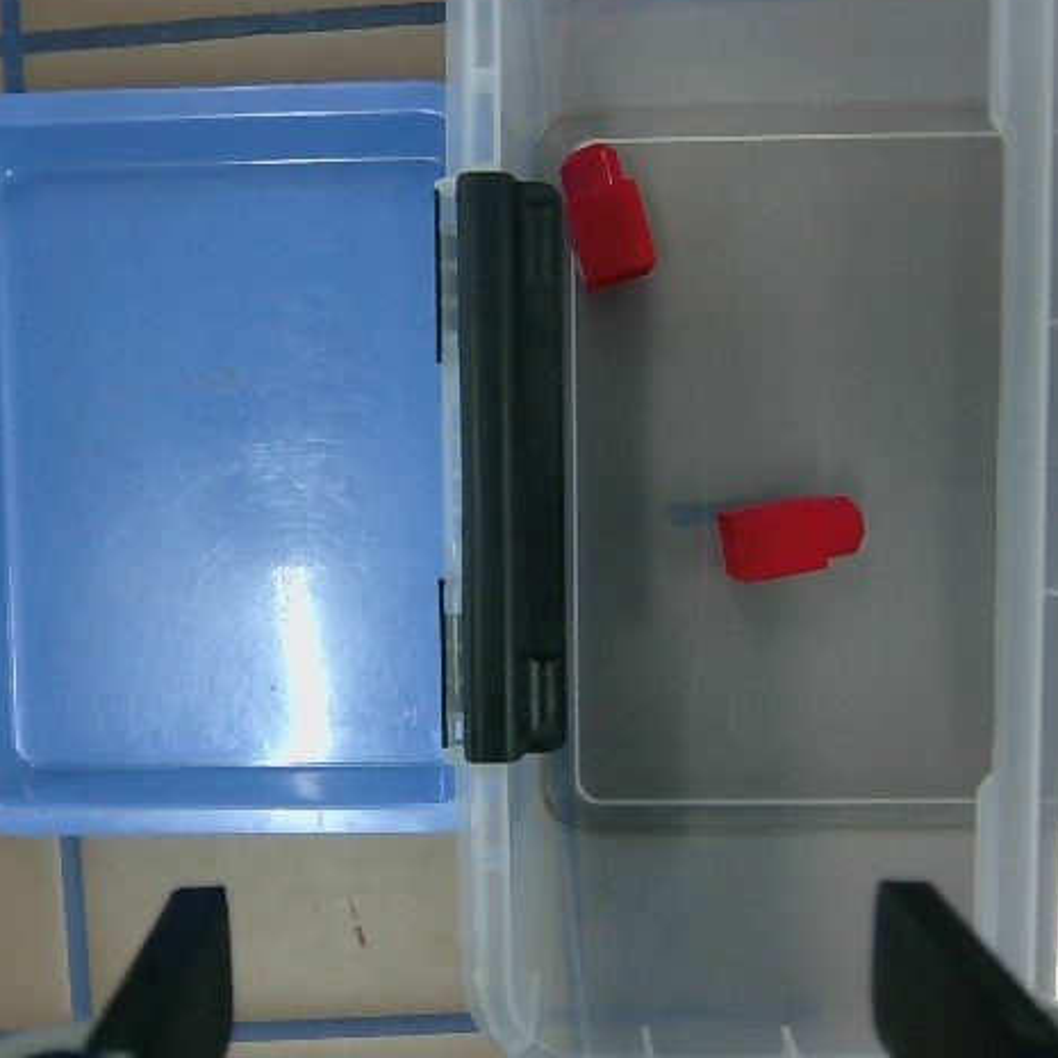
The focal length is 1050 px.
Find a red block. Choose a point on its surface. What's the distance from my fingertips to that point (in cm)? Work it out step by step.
Where the fingertips would meet: pixel (558, 894), depth ≈ 16.0 cm
Red block: pixel (792, 535), depth ≈ 45.7 cm
Forward = object depth - fingertip depth = 45.7 - 16.0 = 29.7 cm
Right of the fingertips ≈ 12.4 cm
Down from the fingertips ≈ -4.8 cm
Total distance = √(forward² + right² + down²) = √(29.7² + 12.4² + (-4.8)²) = 32.5 cm
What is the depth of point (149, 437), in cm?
50.1
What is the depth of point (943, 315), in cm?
48.4
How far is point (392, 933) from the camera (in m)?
0.505
